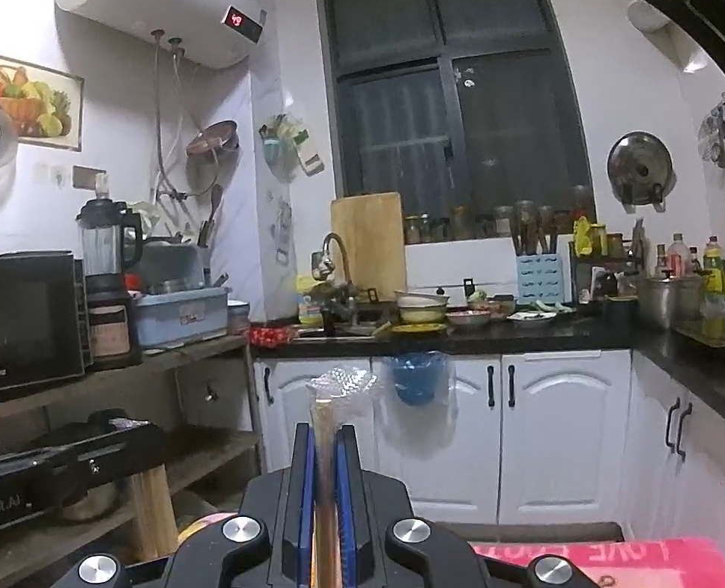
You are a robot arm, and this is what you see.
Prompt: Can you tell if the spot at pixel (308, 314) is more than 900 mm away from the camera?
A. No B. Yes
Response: B. Yes

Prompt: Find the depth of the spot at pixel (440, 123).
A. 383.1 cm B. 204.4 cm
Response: B. 204.4 cm

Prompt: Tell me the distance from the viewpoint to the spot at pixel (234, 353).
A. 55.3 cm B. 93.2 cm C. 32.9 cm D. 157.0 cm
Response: D. 157.0 cm

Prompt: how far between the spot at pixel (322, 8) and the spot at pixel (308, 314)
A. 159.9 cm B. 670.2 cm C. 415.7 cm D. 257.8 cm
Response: A. 159.9 cm

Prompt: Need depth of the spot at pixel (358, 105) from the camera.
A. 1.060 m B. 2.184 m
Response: B. 2.184 m

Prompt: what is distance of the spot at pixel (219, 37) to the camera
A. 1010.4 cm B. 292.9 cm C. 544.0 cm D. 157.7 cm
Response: D. 157.7 cm

